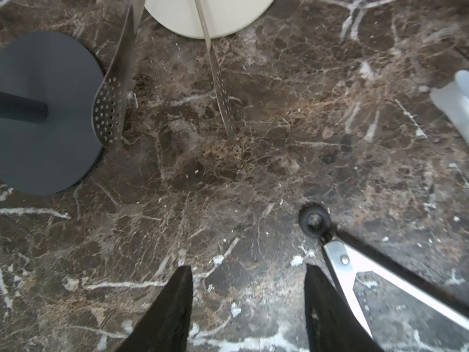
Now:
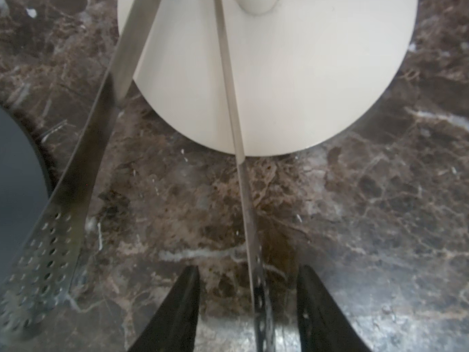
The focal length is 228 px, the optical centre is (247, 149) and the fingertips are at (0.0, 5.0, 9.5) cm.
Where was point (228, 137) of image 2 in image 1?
[200, 30]
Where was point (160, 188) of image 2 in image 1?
[166, 67]
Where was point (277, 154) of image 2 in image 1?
[228, 34]
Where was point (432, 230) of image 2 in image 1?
[315, 59]
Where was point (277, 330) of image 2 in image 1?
[238, 129]
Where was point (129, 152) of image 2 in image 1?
[147, 50]
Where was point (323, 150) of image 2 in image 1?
[253, 28]
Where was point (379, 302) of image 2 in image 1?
[291, 103]
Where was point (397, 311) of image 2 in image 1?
[301, 106]
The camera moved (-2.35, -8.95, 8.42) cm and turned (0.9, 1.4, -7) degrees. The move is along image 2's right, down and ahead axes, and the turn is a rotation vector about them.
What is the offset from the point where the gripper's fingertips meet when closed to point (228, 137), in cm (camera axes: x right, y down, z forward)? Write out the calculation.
In image 1: (200, 30)
Lens distortion: small, but non-square pixels can throw off triangulation
Depth ≈ 10.5 cm
Right of the camera = (x - centre x) · depth / focal length = (228 - 247) · 10.5 / 228 = -0.9 cm
Down from the camera = (y - centre y) · depth / focal length = (137 - 149) · 10.5 / 228 = -0.6 cm
From the fingertips = (right, down, depth) - fingertips = (-0.9, -0.6, 10.5) - (0.0, 5.0, 9.5) = (-0.9, -5.6, 1.0) cm
If I closed now, would that point be between the fingertips? no
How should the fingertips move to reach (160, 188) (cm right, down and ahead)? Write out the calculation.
In image 1: (166, 67)
Lens distortion: small, but non-square pixels can throw off triangulation
Depth ≈ 11.1 cm
Right of the camera = (x - centre x) · depth / focal length = (160 - 247) · 11.1 / 228 = -4.2 cm
Down from the camera = (y - centre y) · depth / focal length = (188 - 149) · 11.1 / 228 = 1.9 cm
From the fingertips = (right, down, depth) - fingertips = (-4.2, 1.9, 11.1) - (0.0, 5.0, 9.5) = (-4.2, -3.1, 1.6) cm
If I closed now, would that point be between the fingertips? no
